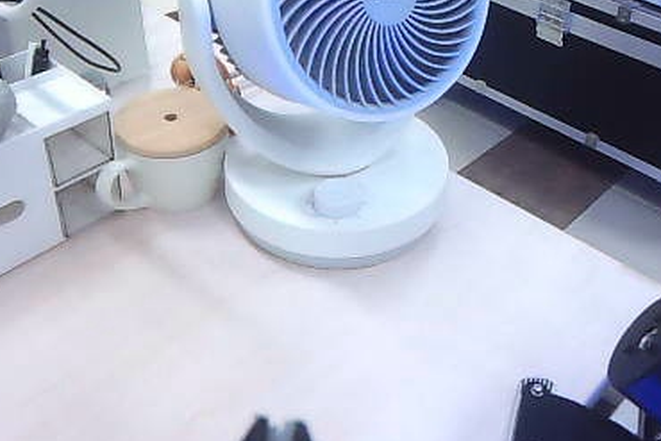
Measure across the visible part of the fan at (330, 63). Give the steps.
Real size ~ 22.3 cm
Edges: (196, 75), (472, 51)
Apparent size = sqrt((472 - 196)**2 + (75 - 51)**2) = 277 px
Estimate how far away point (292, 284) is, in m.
0.674
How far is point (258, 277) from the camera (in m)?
0.681
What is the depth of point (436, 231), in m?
0.738
